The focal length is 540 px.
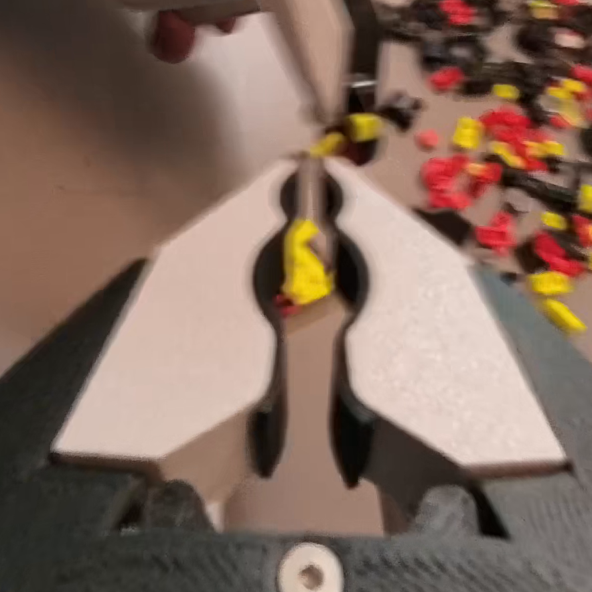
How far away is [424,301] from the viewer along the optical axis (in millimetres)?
88

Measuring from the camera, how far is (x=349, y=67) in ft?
0.464

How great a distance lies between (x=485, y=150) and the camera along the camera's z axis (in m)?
0.248

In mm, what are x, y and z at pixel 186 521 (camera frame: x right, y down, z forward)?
(-11, 23, 63)

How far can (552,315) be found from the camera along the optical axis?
9.35 inches

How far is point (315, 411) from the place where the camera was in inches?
7.85

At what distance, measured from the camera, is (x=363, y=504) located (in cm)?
19.9

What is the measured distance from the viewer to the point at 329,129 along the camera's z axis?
0.150 metres

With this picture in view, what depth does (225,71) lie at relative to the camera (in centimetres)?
21.5

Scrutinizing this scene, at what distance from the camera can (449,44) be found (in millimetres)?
252
